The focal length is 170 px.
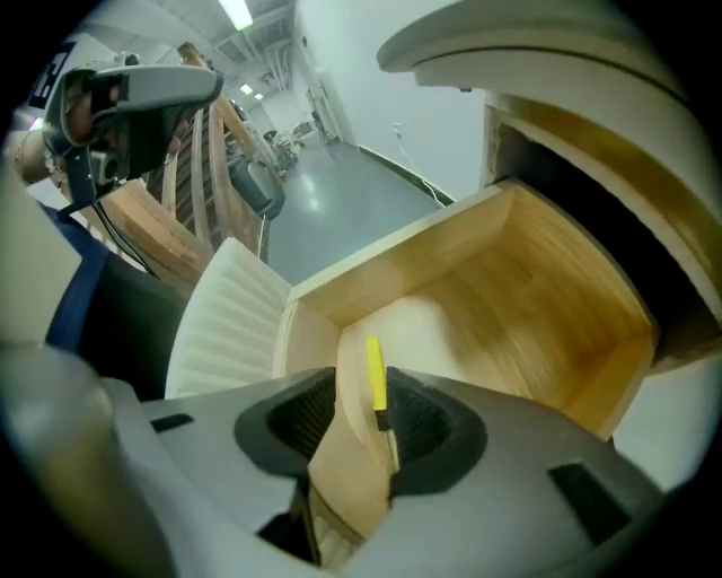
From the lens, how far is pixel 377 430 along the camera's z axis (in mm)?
156

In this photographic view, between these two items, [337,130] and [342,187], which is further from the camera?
[337,130]

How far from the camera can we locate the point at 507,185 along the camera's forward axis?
137 millimetres

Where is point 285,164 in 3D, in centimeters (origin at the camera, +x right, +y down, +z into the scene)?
(-125.6, -205.1, 237.5)

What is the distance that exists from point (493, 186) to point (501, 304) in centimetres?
13.9

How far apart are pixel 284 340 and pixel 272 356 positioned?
0.057ft

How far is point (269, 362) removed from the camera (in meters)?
0.126

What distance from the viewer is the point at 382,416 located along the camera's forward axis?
0.155 m

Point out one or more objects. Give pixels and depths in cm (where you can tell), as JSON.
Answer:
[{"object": "open drawer", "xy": [542, 327]}, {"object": "screwdriver", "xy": [377, 382], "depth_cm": 17.5}]

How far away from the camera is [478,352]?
0.164 m

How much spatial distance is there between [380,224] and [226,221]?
3.397 ft

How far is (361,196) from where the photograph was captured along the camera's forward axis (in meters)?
1.314

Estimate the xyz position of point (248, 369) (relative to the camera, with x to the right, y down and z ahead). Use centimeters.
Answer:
(-8.3, 6.2, 10.6)

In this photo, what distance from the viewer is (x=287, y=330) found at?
14.3cm

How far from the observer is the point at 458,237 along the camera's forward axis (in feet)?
0.563

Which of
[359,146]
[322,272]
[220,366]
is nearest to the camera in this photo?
[220,366]

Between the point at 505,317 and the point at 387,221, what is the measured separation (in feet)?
3.329

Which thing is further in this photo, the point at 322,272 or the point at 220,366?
the point at 322,272
